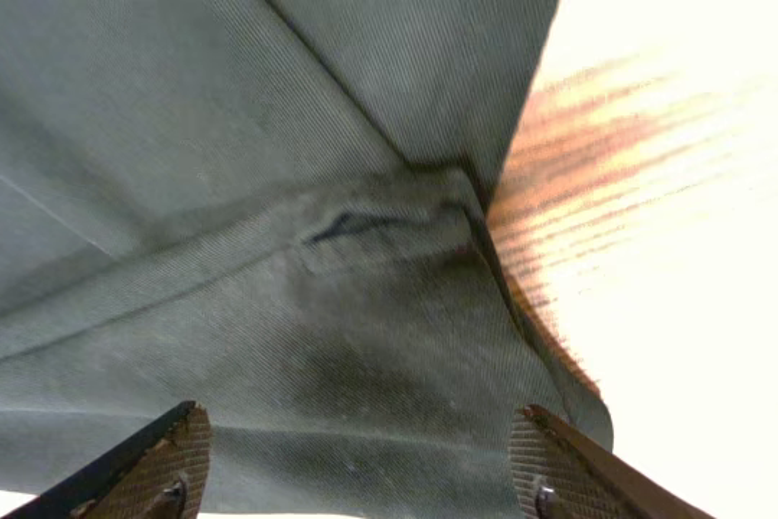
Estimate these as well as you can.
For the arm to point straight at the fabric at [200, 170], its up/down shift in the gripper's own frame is 3.6 cm up.
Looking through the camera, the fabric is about 14.4 cm away.
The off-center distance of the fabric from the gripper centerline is 4.9 cm to the left.
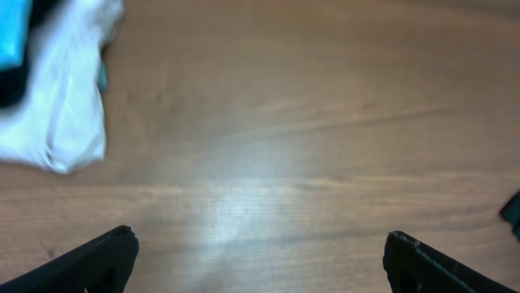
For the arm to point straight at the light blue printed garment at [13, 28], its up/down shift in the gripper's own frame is 6.5 cm up.
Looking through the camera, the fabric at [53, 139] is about 27.4 cm away.
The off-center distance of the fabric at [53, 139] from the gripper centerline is 21.8 cm to the left.
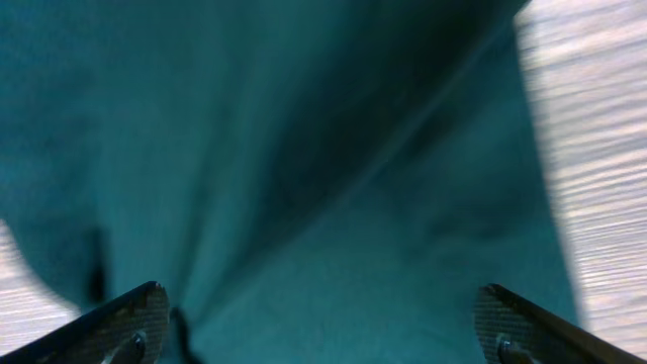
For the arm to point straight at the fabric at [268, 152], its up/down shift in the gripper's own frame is 1.4 cm up.
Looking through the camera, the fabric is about 16.9 cm away.
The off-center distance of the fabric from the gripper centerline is 2.7 cm to the left.
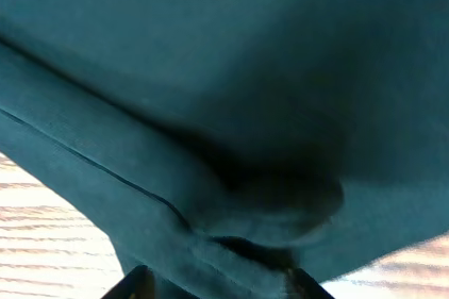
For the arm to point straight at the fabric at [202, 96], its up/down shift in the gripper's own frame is 4.0 cm up.
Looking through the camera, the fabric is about 12.3 cm away.
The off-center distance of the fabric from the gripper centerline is 0.5 cm to the left.
